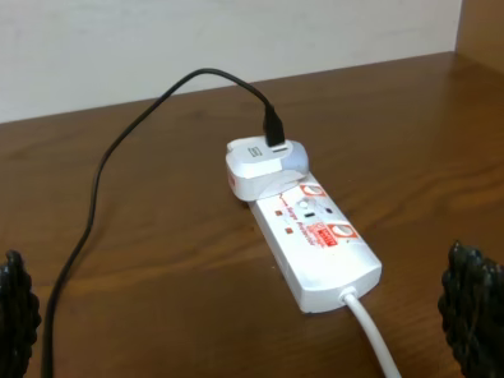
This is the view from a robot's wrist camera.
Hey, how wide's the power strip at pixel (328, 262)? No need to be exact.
6 cm
